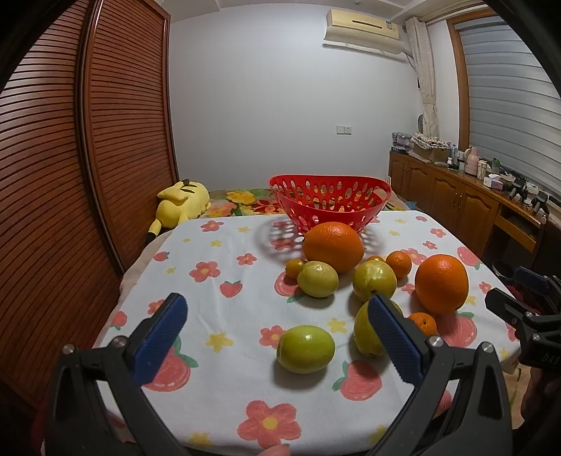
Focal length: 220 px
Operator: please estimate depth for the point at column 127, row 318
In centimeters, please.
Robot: The depth is 24 cm.
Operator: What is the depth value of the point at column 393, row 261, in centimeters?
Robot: 30 cm from the camera.
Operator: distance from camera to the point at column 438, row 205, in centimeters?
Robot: Around 146 cm.
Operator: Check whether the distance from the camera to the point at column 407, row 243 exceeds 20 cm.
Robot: Yes.
